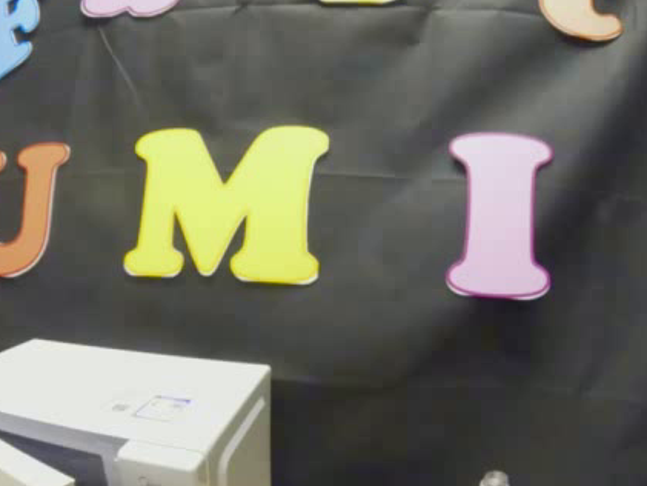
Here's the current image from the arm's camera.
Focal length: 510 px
Give me the range from the camera to the spot at (467,322). In cm, please.
around 73.8 cm

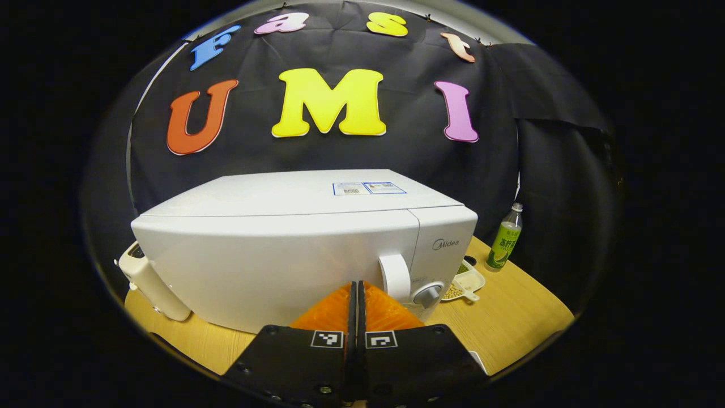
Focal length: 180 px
Give me the range from the camera to the spot at (261,224). In cm, please.
around 11.8 cm

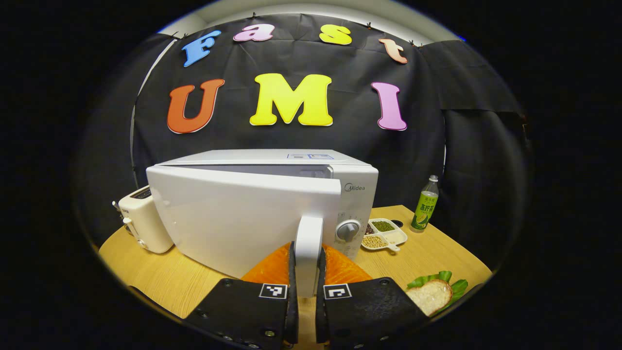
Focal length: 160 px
Give me the range from the camera to the spot at (212,238). In cm, please.
around 14.9 cm

